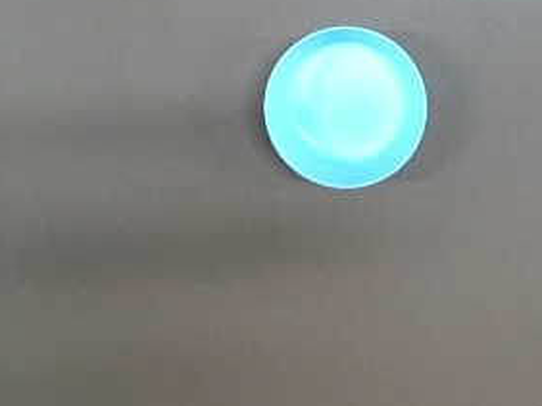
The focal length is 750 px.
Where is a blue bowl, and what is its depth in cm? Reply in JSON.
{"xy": [344, 93], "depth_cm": 58.7}
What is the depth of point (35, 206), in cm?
60.9
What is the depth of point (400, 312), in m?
0.626
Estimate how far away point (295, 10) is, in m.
0.579
